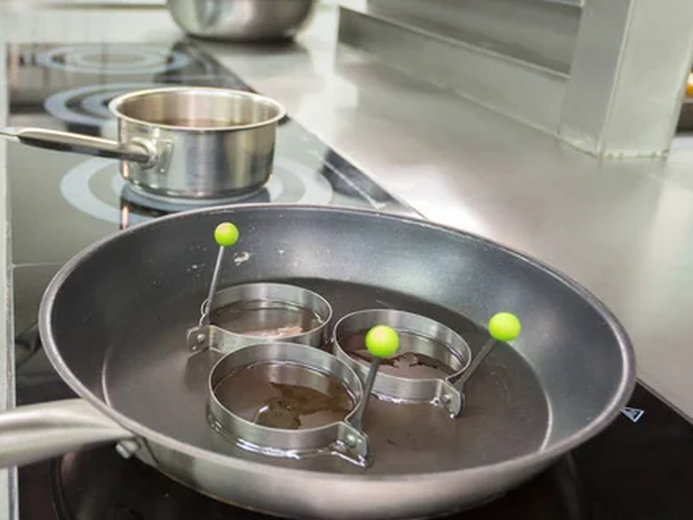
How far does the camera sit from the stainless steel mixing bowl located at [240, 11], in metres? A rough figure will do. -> 1.8 metres.
